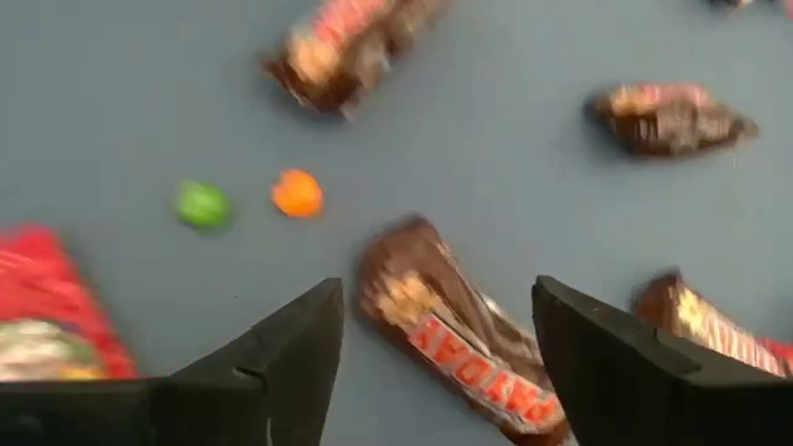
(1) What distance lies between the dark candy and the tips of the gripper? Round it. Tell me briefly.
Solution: About 3 cm from the dark candy.
